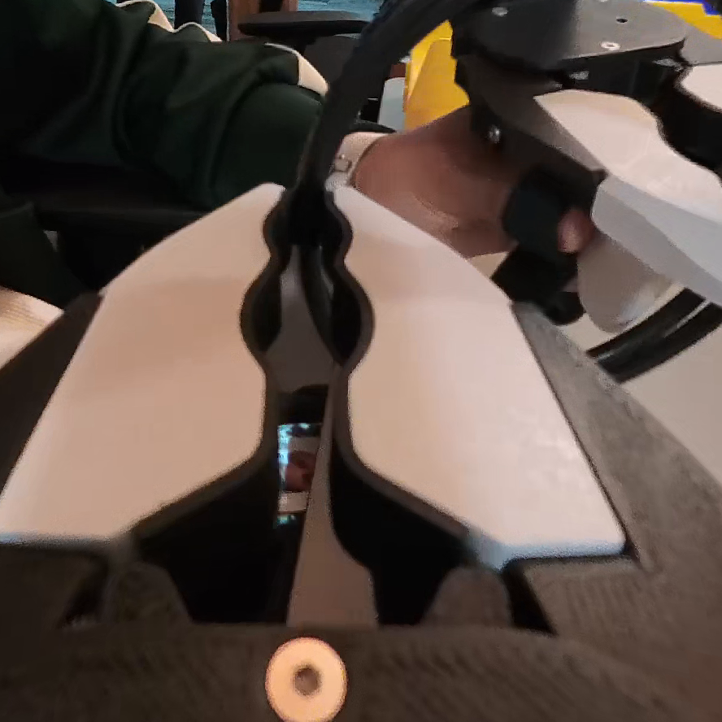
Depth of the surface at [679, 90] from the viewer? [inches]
7 in
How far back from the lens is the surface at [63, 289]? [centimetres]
35 cm
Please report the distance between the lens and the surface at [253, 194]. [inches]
5 in
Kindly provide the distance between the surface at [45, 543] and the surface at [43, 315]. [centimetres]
27 cm
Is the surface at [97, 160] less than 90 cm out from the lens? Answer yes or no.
Yes
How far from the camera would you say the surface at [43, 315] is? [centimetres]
30 cm
